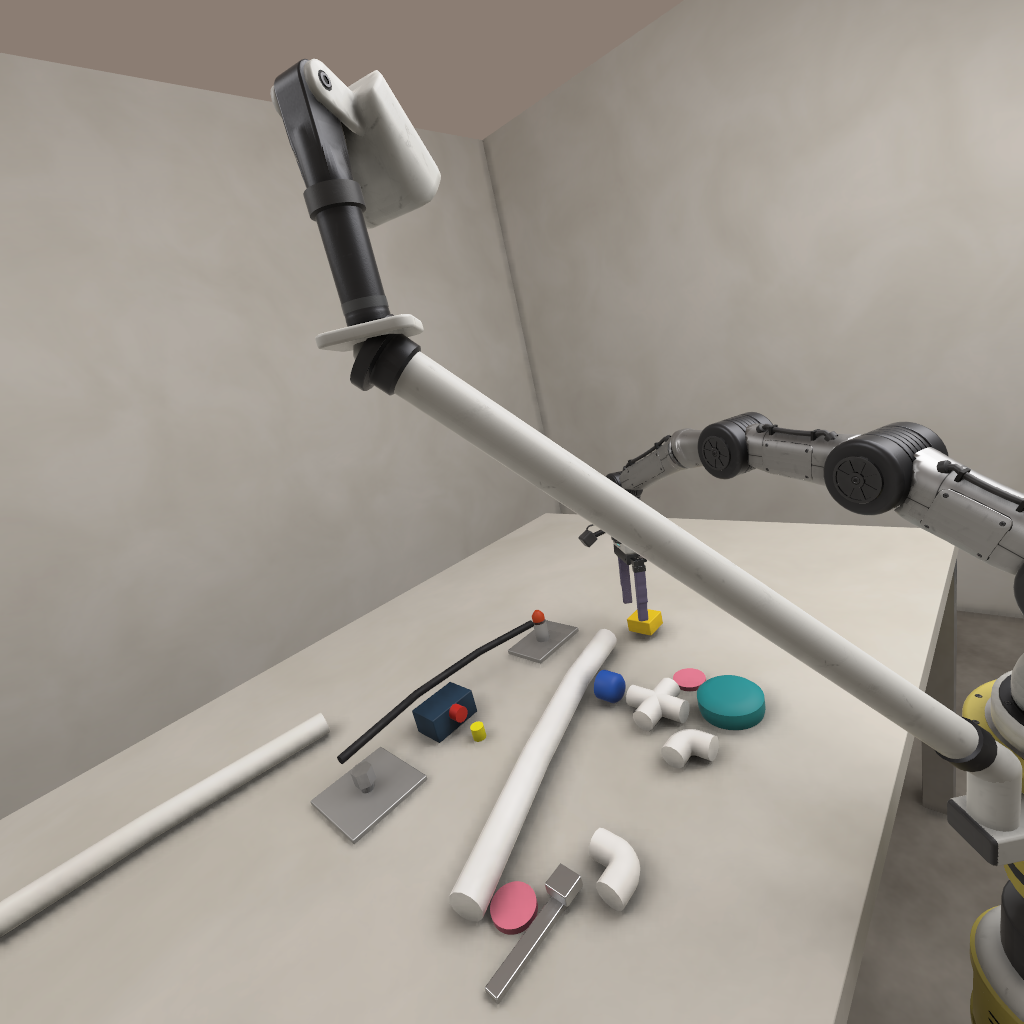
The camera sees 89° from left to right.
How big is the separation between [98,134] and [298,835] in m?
2.059

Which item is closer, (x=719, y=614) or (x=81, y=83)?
(x=719, y=614)

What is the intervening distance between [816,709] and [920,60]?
6.650 ft

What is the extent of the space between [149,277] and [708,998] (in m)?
2.183

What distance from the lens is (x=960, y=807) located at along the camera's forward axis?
1.418 feet

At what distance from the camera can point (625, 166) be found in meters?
2.271

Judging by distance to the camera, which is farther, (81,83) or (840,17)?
(840,17)

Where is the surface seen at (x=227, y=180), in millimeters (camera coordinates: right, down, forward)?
(-1009, -1176, 1851)

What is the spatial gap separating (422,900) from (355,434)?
6.204 ft

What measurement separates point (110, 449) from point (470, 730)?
1517mm

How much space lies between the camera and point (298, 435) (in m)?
2.058

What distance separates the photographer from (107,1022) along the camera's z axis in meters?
0.557

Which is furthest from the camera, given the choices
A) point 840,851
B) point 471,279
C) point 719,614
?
point 471,279

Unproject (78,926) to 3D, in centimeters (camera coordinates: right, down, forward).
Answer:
(-56.6, 54.2, 68.2)

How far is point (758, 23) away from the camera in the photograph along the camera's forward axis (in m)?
1.811

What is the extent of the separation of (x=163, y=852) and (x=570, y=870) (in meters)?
0.621

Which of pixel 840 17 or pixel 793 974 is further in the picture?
pixel 840 17

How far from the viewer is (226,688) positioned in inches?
74.65

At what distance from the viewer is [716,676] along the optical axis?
818 millimetres

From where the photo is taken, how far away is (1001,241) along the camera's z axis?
5.278 ft

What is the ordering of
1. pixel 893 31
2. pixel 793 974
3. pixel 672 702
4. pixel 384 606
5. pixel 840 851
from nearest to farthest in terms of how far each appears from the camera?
1. pixel 793 974
2. pixel 840 851
3. pixel 672 702
4. pixel 384 606
5. pixel 893 31

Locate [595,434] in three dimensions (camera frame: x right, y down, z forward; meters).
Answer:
(0.459, -0.426, 2.867)

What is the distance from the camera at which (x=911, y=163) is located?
5.513 feet
